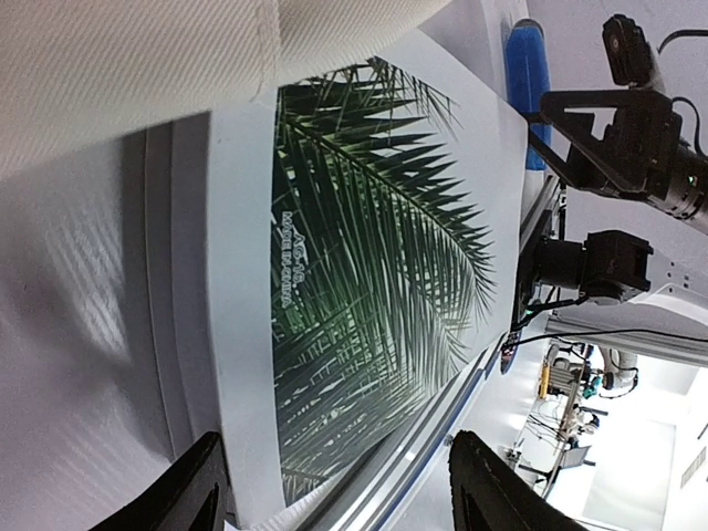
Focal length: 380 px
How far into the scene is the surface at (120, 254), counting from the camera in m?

~0.096 metres

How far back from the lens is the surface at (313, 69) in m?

~0.076 metres

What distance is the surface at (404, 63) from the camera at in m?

~0.121 metres

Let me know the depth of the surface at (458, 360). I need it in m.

~0.219 metres

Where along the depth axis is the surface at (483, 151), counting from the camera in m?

~0.191 metres

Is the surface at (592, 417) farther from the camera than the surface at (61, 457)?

yep

